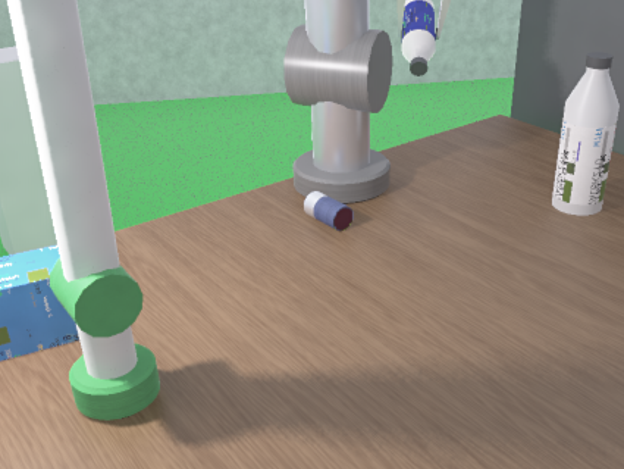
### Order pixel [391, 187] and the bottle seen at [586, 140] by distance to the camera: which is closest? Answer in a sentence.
The nearer one is the bottle seen at [586, 140].

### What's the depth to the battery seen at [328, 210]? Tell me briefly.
91.2 centimetres.

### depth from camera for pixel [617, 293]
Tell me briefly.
Roughly 76.9 centimetres.

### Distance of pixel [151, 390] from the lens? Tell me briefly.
Roughly 63.7 centimetres from the viewpoint.

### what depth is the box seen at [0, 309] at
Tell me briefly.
About 68.7 centimetres.

